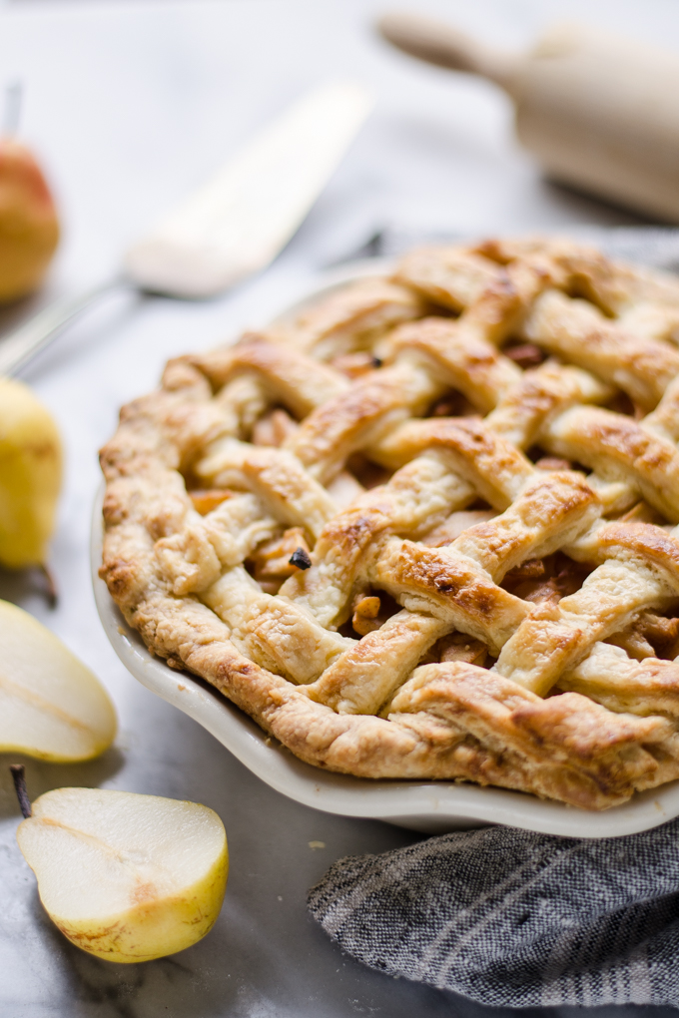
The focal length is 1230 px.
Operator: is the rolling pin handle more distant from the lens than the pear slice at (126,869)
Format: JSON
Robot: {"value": true}
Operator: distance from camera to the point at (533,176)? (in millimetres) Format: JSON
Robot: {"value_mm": 737}
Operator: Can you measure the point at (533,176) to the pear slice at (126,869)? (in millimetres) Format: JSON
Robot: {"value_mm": 489}
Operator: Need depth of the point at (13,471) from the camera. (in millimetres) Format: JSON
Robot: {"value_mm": 510}
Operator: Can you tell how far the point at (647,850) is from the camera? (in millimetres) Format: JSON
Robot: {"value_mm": 431}
